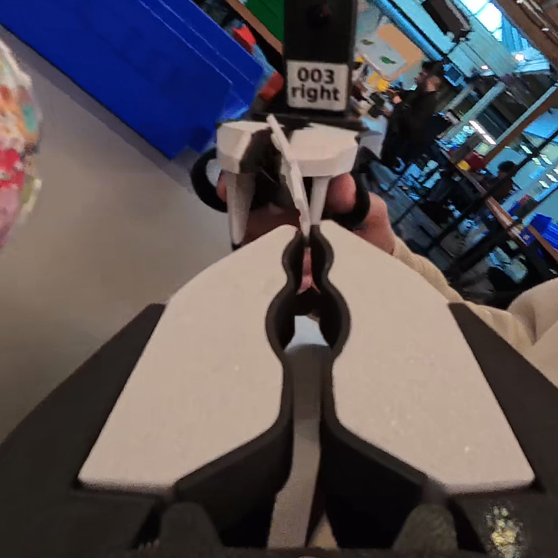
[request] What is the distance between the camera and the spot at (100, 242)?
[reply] 0.318 m.
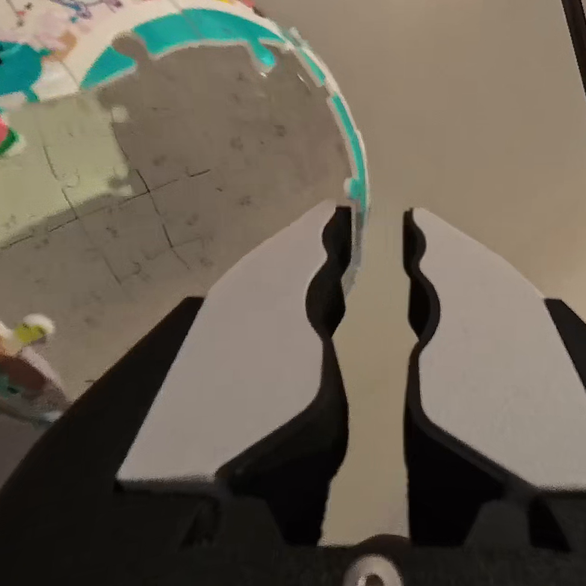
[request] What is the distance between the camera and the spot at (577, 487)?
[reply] 0.059 m.
